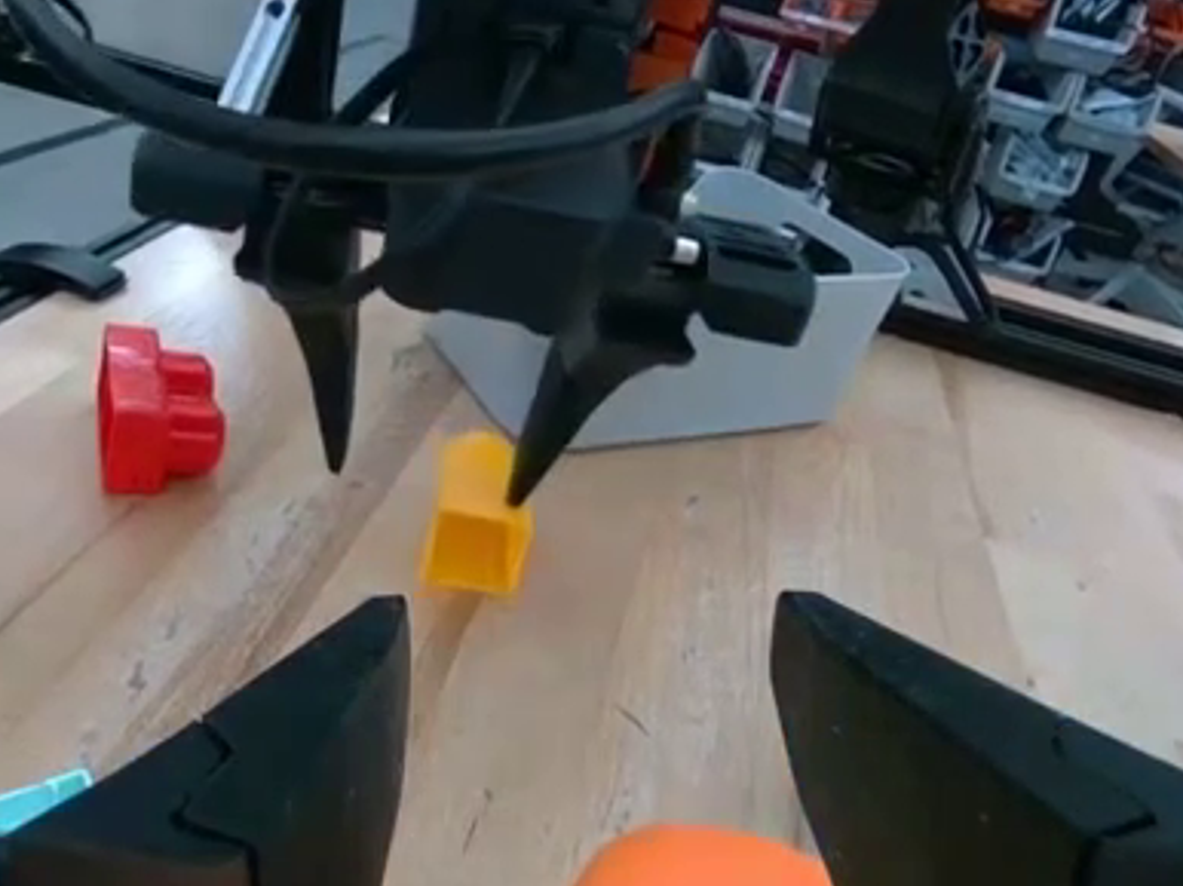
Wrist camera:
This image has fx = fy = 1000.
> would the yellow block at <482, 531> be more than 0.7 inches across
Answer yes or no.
yes
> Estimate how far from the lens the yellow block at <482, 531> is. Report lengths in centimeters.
It's about 31.4 centimeters away.
